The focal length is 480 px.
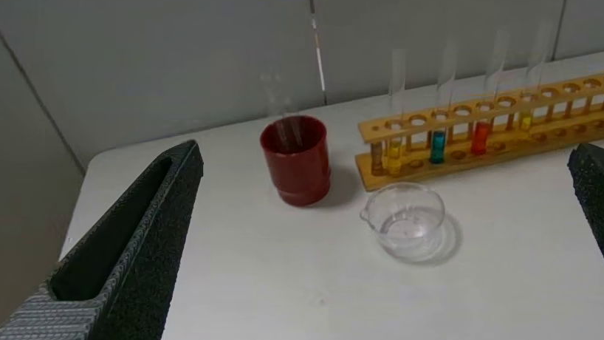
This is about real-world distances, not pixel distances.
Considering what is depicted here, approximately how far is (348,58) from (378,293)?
0.401 meters

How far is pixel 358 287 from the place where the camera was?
1.638 ft

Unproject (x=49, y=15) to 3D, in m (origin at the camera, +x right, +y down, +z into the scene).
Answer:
(-0.326, -0.201, 0.648)

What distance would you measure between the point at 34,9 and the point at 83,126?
0.189 meters

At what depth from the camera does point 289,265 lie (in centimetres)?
53.6

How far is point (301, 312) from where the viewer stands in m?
0.489

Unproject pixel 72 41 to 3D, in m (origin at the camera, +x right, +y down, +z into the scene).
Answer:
(-0.309, -0.175, 0.675)

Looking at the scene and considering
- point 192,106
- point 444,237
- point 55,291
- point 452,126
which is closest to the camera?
point 55,291

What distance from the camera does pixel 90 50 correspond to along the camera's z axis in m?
0.688

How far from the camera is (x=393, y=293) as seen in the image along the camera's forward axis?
0.487 metres

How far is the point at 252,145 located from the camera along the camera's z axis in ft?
2.334

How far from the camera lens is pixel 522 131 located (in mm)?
604

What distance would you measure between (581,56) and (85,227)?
81.3 centimetres

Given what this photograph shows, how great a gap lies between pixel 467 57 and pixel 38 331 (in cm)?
79.8

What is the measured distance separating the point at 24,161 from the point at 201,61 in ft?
1.095

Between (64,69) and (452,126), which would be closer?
(452,126)

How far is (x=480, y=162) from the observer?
0.598m

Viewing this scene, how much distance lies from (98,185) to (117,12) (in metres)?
0.241

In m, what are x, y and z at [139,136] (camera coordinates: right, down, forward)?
(-0.258, -0.054, 0.794)

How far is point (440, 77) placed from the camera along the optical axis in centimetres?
76.8

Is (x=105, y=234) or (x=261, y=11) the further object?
(x=261, y=11)

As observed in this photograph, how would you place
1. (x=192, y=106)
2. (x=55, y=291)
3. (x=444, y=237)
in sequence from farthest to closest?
1. (x=192, y=106)
2. (x=444, y=237)
3. (x=55, y=291)

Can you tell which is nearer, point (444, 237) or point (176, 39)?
point (444, 237)
